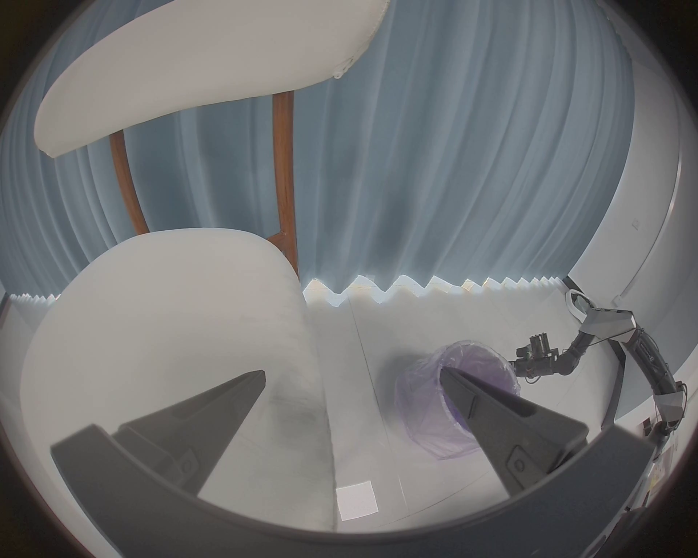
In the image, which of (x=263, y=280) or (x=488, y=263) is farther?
(x=488, y=263)

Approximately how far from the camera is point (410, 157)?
1.538ft

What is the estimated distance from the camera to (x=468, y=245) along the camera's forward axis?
30.05 inches

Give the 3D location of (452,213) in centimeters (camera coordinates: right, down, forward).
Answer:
(38.1, -24.5, 62.3)

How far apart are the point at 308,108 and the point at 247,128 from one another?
0.511ft

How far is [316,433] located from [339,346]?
20.79 inches

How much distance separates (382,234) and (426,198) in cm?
20.2

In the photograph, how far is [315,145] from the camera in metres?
0.415

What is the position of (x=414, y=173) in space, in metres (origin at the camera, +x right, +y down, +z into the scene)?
(0.190, -0.306, 0.484)

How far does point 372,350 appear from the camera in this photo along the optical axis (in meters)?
0.610

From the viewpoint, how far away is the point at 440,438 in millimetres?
281

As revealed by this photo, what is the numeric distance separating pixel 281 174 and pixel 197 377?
264 millimetres

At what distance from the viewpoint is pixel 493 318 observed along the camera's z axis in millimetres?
803

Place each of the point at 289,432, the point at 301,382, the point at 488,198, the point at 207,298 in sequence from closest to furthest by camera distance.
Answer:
the point at 289,432 < the point at 301,382 < the point at 207,298 < the point at 488,198

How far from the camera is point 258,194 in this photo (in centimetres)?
47.1

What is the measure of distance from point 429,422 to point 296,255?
42.7cm

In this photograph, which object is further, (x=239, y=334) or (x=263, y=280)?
(x=263, y=280)

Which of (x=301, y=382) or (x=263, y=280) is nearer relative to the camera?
(x=301, y=382)

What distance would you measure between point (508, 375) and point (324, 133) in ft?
2.462

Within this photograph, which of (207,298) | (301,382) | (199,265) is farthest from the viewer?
(199,265)

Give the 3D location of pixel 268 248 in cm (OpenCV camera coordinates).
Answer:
(-9.9, -3.8, 21.8)

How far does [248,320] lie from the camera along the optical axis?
0.133 m

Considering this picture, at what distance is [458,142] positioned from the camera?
48.1 centimetres
